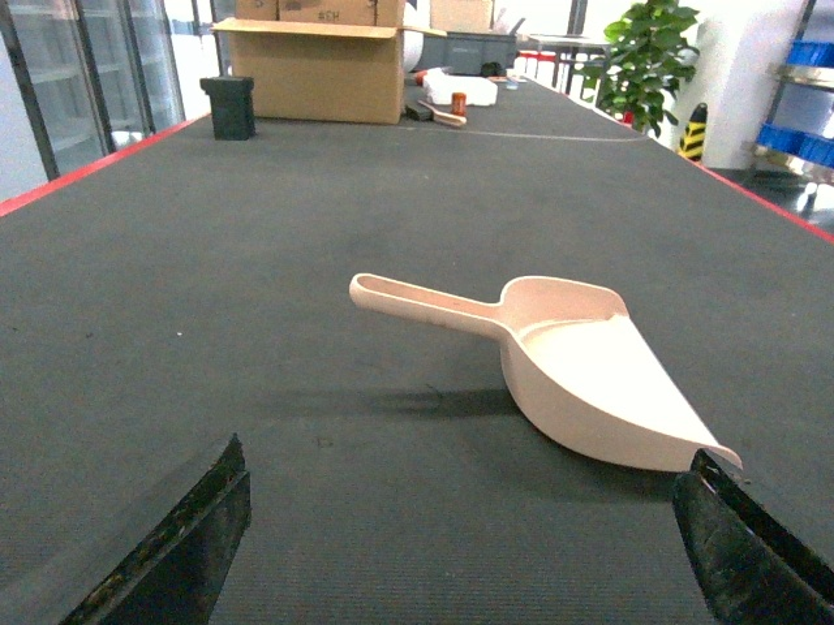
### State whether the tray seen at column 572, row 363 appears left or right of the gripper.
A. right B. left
A

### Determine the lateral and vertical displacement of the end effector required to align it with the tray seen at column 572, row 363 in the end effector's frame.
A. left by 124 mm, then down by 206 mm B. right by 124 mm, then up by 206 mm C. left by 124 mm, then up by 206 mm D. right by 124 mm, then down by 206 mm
D

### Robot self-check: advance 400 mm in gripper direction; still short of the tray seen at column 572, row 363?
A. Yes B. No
B

